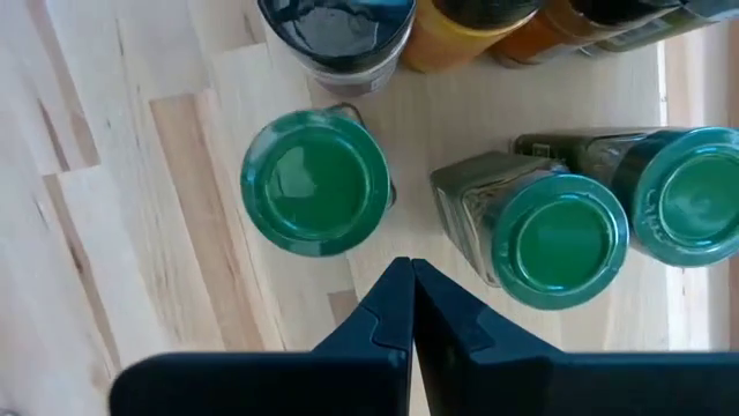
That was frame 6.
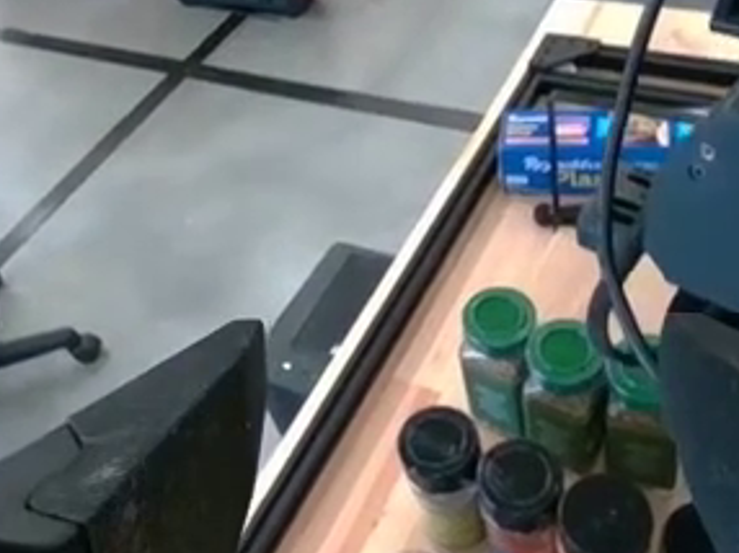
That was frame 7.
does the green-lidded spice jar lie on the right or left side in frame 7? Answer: right
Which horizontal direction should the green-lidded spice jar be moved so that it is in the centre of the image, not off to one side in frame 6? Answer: left
